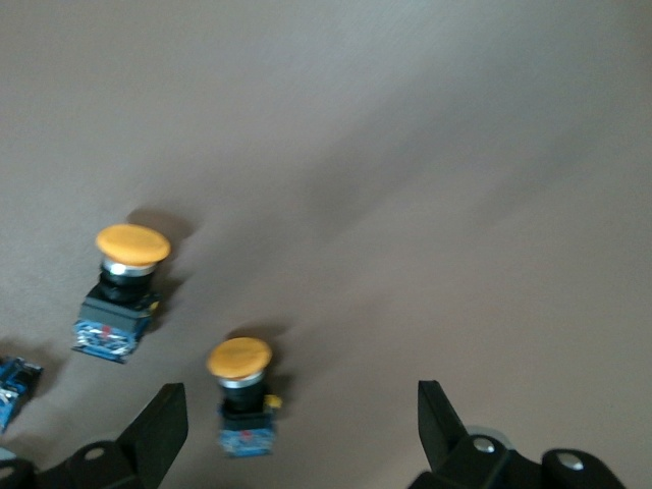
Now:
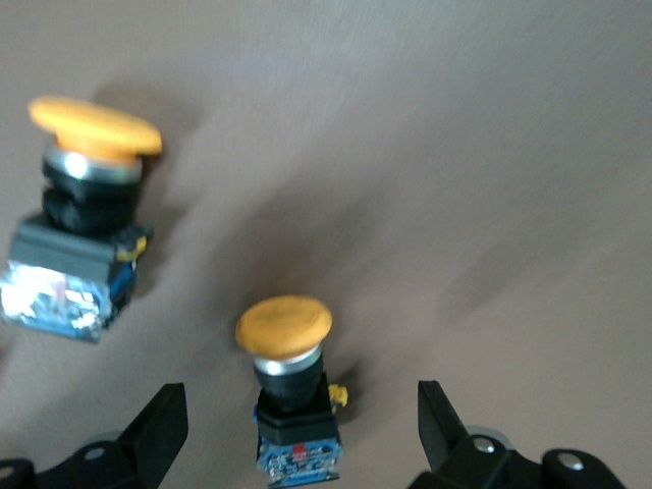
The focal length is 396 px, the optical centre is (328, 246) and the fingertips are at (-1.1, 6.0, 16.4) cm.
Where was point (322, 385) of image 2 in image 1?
[263, 395]
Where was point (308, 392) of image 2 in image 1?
[253, 399]
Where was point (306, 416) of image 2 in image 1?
[251, 413]
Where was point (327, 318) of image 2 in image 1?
[267, 355]
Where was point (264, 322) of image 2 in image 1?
[226, 356]
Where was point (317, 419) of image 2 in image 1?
[258, 415]
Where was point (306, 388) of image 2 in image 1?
[252, 396]
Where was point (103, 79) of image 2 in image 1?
[134, 207]
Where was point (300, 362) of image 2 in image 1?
[248, 380]
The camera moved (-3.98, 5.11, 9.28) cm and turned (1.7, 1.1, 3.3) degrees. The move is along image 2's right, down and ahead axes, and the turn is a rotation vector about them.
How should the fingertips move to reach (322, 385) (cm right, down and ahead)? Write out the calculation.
In image 1: (263, 395)
Lens distortion: small
With the camera's turn undone = (263, 395) rotated by (-1.7, -1.1, -3.3) degrees = (264, 413)
Shift in x = 264 - 322 = -58 px
Pixels from centre = 264 - 328 = -64 px
Depth = (focal length * move right - pixels from centre * move ahead) / shift = (396 * (-3.98) - (-64) * 9.28) / (-58) = (-1576.08 - (-593.92)) / (-58) = -982.16 / (-58) = 16.9 cm
Right of the camera = (x - centre x) * depth / focal length = (322 - 328) * 16.9 / 396 = -0.3 cm
Down from the camera = (y - centre y) * depth / focal length = (385 - 246) * 16.9 / 396 = 5.9 cm
Offset = (right, down, depth) - fingertips = (-0.3, 5.9, 16.9) - (-1.1, 6.0, 16.4) = (0.8, -0.1, 0.5) cm
Between the fingers? maybe
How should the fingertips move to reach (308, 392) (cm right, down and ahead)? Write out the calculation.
In image 1: (253, 399)
Lens distortion: small
With the camera's turn undone = (253, 399) rotated by (-1.7, -1.1, -3.3) degrees = (254, 418)
Shift in x = 254 - 308 = -54 px
Pixels from centre = 254 - 328 = -74 px
Depth = (focal length * move right - pixels from centre * move ahead) / shift = (396 * (-3.98) - (-74) * 9.28) / (-54) = (-1576.08 - (-686.72)) / (-54) = -889.36 / (-54) = 16.5 cm
Right of the camera = (x - centre x) * depth / focal length = (308 - 328) * 16.5 / 396 = -0.8 cm
Down from the camera = (y - centre y) * depth / focal length = (392 - 246) * 16.5 / 396 = 6.1 cm
Offset = (right, down, depth) - fingertips = (-0.8, 6.1, 16.5) - (-1.1, 6.0, 16.4) = (0.3, 0.1, 0.1) cm
Between the fingers? yes
